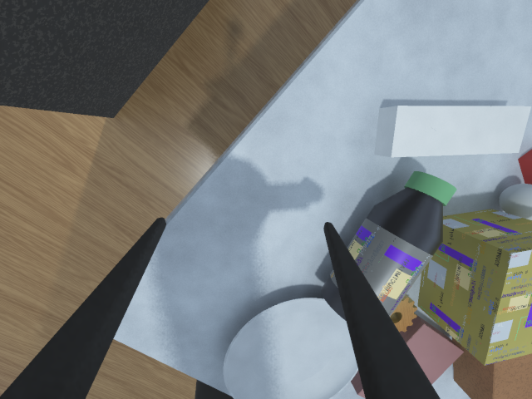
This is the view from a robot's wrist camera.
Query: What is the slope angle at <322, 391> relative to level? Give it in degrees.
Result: ~30 deg
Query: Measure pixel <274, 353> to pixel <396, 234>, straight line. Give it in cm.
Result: ~16 centimeters
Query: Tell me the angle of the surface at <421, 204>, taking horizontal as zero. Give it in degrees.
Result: ~49 deg
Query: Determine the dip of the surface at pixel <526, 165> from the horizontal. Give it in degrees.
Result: ~90 deg
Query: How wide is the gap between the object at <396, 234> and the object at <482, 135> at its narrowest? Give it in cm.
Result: ~1 centimeter
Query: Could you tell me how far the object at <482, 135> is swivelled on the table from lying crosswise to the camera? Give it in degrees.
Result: ~1 deg
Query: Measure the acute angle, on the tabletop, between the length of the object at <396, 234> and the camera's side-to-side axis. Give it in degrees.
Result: ~61 deg
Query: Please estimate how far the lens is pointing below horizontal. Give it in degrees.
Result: ~71 deg
